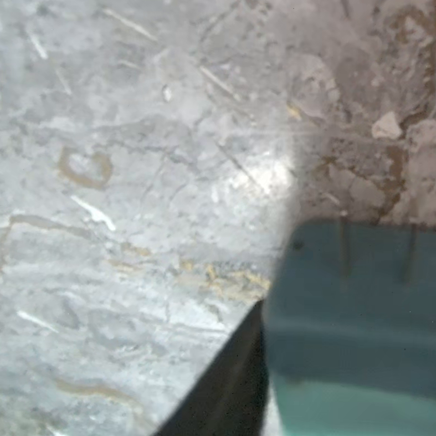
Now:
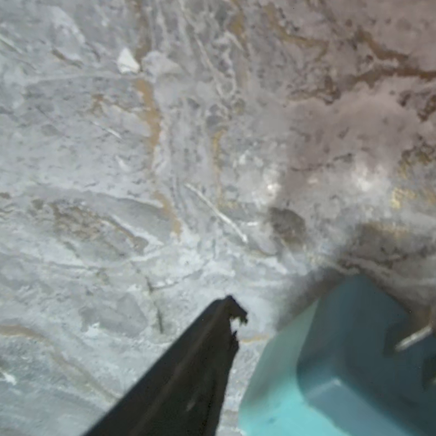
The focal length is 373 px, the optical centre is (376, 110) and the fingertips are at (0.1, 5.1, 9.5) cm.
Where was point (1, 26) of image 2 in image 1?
[222, 67]
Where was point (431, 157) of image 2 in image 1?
out of view
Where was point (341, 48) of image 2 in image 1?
out of view
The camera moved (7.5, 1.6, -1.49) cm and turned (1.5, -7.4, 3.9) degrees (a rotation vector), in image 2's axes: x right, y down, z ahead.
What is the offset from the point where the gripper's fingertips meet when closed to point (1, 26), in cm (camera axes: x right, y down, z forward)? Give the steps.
Same point in image 1: (222, 67)
Lens distortion: small
Without the rotation = (222, 67) rotated by (-1.5, 7.4, -3.9) degrees = (274, 87)
Disparity in x = 274 - 1 = 273 px
Pixels from centre = 274 - 376 = -102 px
Depth = (focal length * move right - pixels from centre * move ahead) / disparity = (373 * 7.5 - (-102) * (-1.49)) / 273 = (2797.5 - 151.98) / 273 = 2645.52 / 273 = 9.7 cm
Right of the camera = (x - centre x) * depth / focal length = (1 - 376) * 9.7 / 373 = -9.8 cm
Down from the camera = (y - centre y) * depth / focal length = (26 - 110) * 9.7 / 373 = -2.2 cm
From the fingertips = (right, down, depth) - fingertips = (-9.8, -2.2, 9.7) - (0.1, 5.1, 9.5) = (-9.9, -7.3, 0.2) cm
Between the fingers? no
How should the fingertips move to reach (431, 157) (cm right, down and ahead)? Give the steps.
Same point in image 1: out of view, so can't triangulate
Depth by eye ≈ 8.6 cm
Right of the camera = (x - centre x) * depth / focal length = (431 - 376) * 8.6 / 373 = 1.3 cm
Down from the camera = (y - centre y) * depth / focal length = (157 - 110) * 8.6 / 373 = 1.1 cm
From the fingertips = (right, down, depth) - fingertips = (1.3, 1.1, 8.6) - (0.1, 5.1, 9.5) = (1.2, -4.0, -0.9) cm
Between the fingers? no
